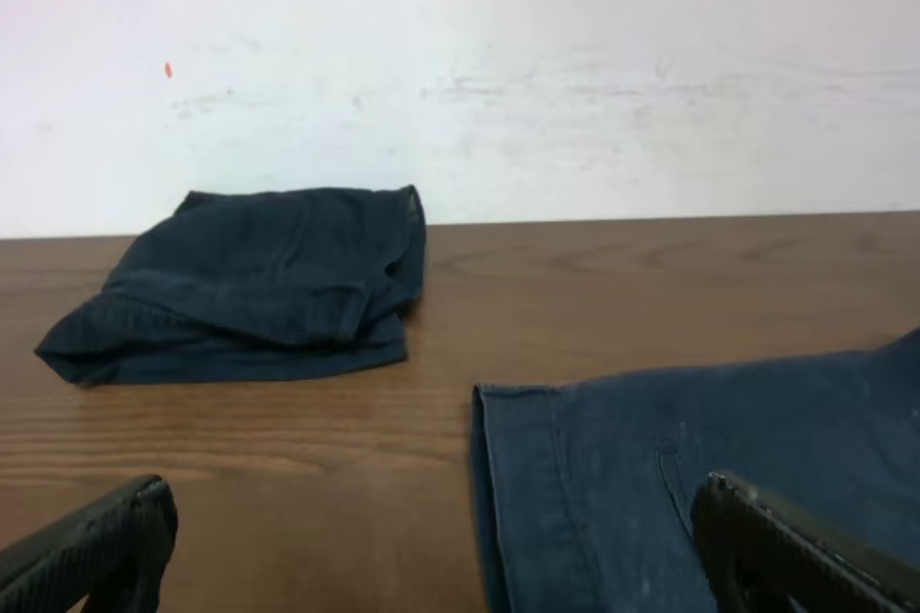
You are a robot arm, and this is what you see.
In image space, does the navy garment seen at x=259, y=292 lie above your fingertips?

Yes.

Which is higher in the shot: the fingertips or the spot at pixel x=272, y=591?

The fingertips are higher in the shot.

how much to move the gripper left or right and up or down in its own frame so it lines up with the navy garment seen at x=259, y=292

It's 12.1 cm to the left and 8.5 cm down.

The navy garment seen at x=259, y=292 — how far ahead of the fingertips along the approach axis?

Estimated 27.5 cm.

